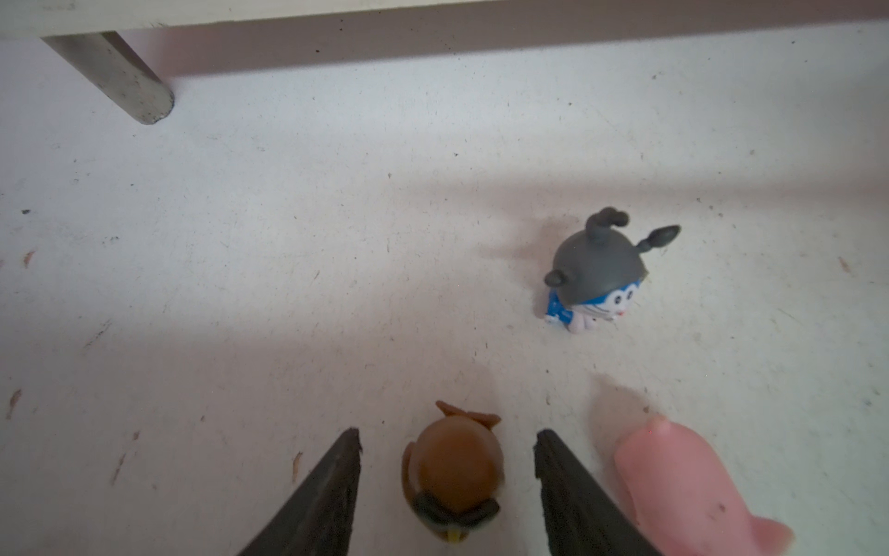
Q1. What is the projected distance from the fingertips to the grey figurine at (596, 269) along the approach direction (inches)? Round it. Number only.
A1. 1

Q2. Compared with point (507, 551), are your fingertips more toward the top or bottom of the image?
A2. top

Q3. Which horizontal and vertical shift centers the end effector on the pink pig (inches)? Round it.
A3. 3 to the right / 0 down

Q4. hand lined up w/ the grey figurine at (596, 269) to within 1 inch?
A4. no

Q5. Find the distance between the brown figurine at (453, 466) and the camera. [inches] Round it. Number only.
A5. 3

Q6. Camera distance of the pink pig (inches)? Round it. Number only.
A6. 4

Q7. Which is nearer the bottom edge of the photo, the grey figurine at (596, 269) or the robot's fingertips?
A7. the robot's fingertips

